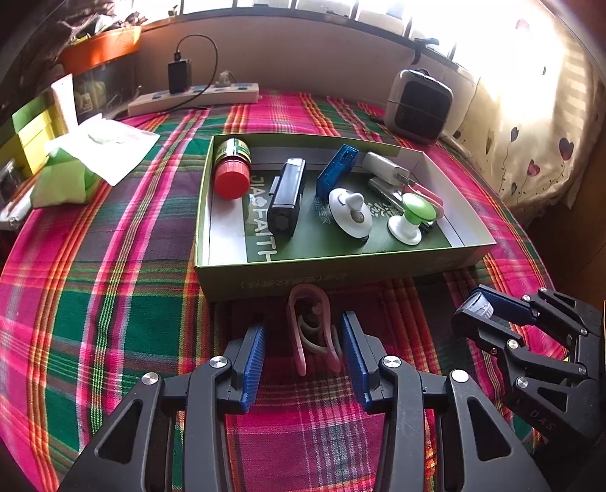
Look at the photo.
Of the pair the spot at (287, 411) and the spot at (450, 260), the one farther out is the spot at (450, 260).
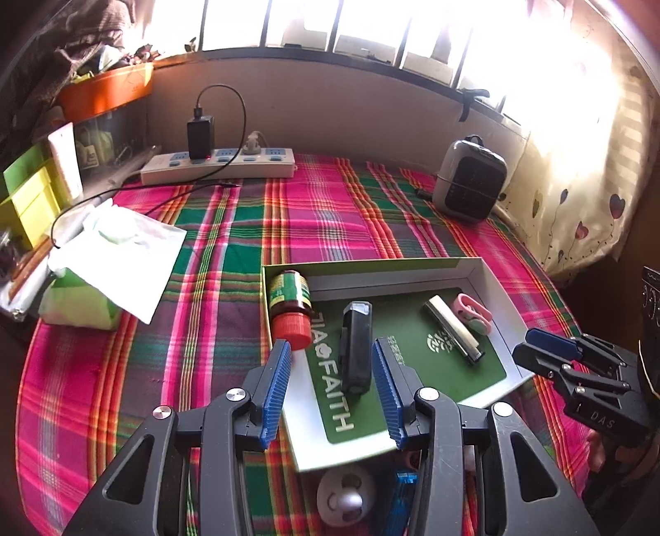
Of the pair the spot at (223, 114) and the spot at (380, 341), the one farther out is the spot at (223, 114).
